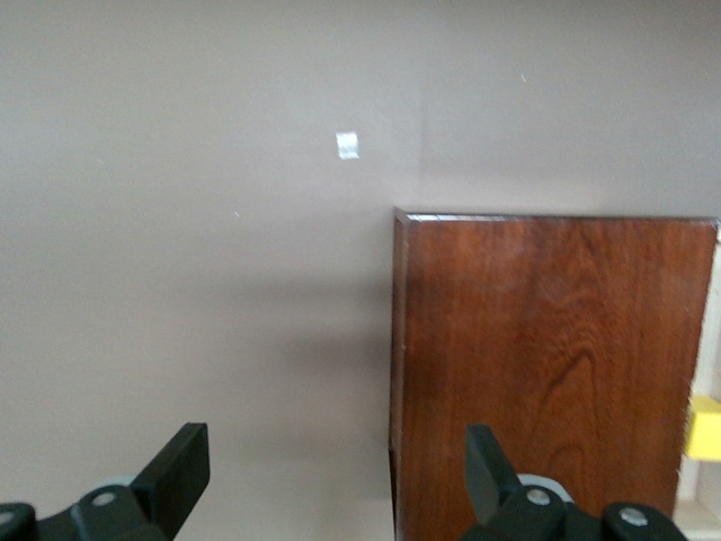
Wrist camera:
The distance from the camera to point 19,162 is 21.7 inches.
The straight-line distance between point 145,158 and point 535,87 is 19.5 inches.
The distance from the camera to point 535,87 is 21.0 inches.
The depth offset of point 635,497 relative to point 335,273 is -6.9 inches.
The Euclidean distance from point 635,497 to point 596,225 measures 10.1 inches.
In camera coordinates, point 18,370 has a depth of 23.6 inches.
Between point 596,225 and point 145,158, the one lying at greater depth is point 145,158.
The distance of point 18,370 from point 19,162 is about 11.1 inches.
